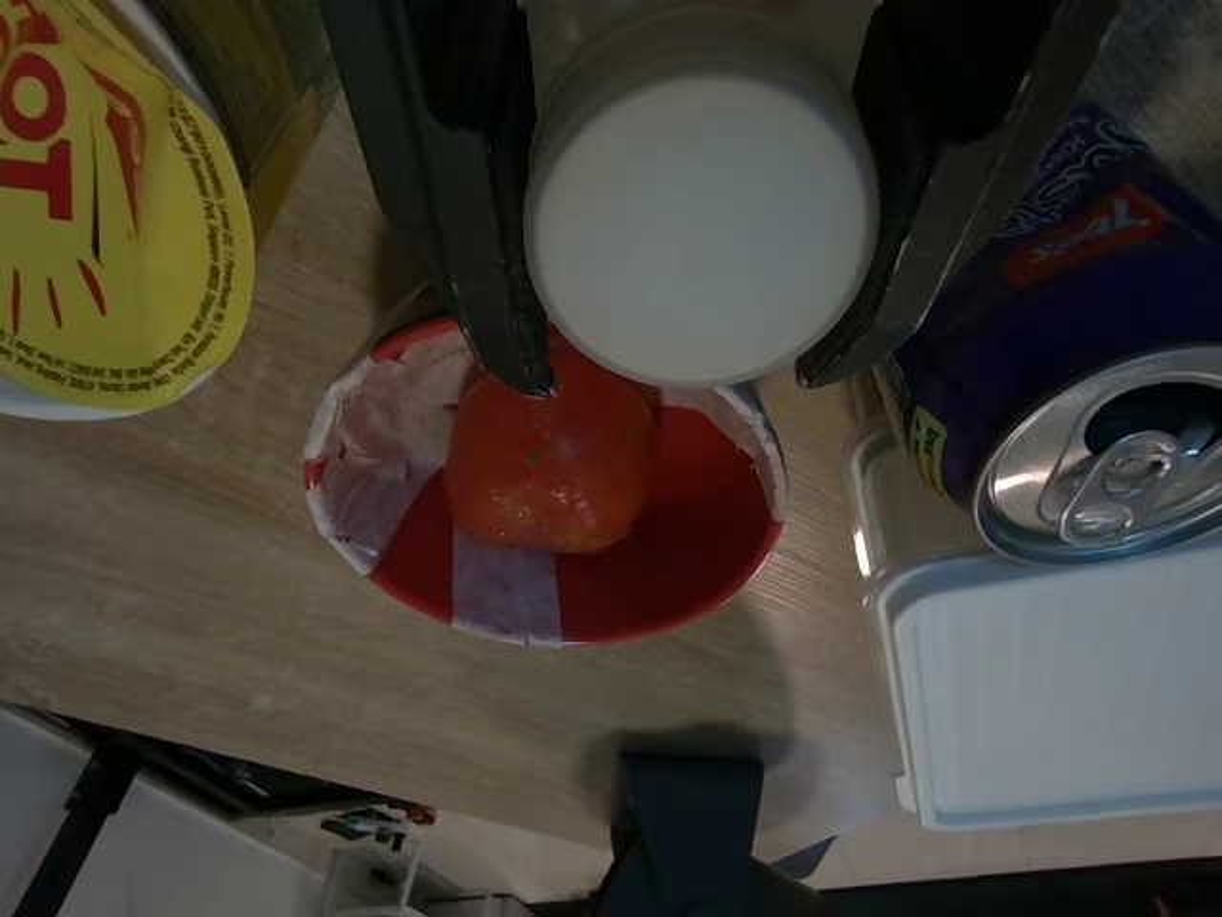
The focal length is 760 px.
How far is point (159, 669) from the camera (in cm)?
43.7
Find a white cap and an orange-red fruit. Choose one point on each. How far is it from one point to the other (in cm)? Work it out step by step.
White cap: pixel (701, 213), depth ≈ 7.2 cm
Orange-red fruit: pixel (556, 461), depth ≈ 22.6 cm
Gap in the image plane ≈ 3.3 cm
Depth gap = 22.6 − 7.2 = 15.4 cm
Straight-line distance = √(gap in the image plane² + depth gap²) = √(3.3² + 15.4²) = 15.7 cm
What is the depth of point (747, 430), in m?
0.190
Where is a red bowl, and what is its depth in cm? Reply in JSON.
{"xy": [556, 562], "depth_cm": 26.1}
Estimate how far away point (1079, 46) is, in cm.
6.2
